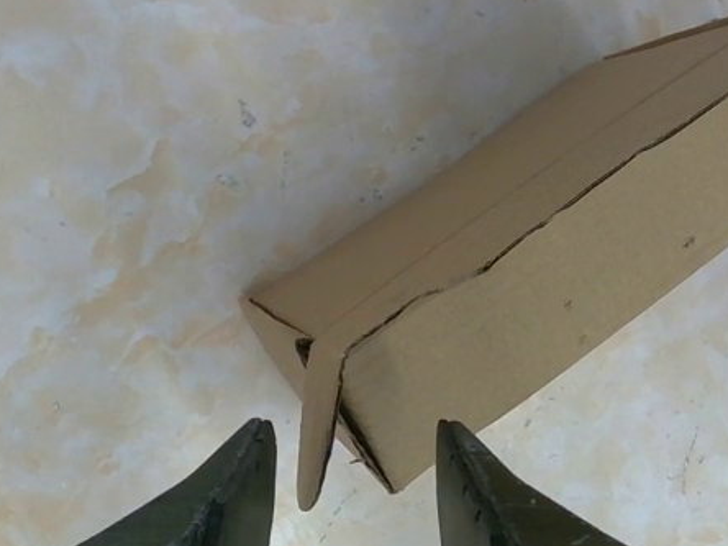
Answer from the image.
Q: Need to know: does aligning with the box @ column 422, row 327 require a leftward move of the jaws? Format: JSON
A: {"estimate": false}
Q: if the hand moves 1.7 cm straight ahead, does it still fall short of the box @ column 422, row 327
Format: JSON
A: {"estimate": true}
